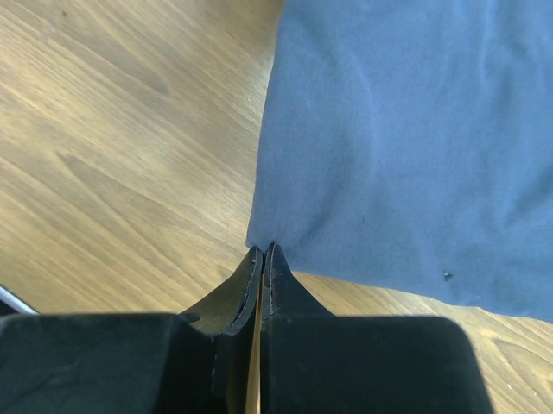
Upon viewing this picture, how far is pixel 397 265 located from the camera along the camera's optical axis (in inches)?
7.83

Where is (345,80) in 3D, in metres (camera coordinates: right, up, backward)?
(0.036, 0.068, -0.180)

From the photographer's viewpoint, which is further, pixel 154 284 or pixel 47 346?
pixel 154 284

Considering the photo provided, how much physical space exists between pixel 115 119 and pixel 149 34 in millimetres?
52

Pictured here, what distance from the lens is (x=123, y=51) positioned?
0.194 meters

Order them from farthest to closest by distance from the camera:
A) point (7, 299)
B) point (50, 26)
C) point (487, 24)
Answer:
point (7, 299) → point (50, 26) → point (487, 24)

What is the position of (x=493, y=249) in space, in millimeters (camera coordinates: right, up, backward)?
(123, -23, -193)

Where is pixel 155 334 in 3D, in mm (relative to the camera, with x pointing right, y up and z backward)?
(-12, -12, -33)

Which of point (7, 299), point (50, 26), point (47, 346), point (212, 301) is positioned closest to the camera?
point (47, 346)

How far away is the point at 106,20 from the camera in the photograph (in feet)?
0.627

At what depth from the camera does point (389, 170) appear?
19.0cm

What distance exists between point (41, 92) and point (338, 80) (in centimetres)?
17.6

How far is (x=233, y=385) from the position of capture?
6.0 cm

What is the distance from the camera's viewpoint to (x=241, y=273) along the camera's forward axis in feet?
0.353

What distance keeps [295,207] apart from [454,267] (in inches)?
3.89

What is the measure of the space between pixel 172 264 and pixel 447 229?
6.59 inches

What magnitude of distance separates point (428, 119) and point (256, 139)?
0.312 ft

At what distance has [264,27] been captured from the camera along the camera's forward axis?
7.27 inches

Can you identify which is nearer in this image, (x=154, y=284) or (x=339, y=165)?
(x=339, y=165)

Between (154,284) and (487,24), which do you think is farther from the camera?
(154,284)

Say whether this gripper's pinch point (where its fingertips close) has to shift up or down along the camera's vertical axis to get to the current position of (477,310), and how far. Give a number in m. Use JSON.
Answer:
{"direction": "down", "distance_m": 0.043}

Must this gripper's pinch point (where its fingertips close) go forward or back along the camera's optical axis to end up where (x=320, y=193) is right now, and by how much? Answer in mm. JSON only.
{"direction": "forward", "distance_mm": 45}

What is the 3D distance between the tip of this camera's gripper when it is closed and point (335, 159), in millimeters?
73

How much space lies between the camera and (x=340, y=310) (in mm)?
214

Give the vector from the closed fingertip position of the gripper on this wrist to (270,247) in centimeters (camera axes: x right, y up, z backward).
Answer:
(0.2, 0.3, 0.9)

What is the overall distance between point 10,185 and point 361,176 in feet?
0.721

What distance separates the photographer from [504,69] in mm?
175
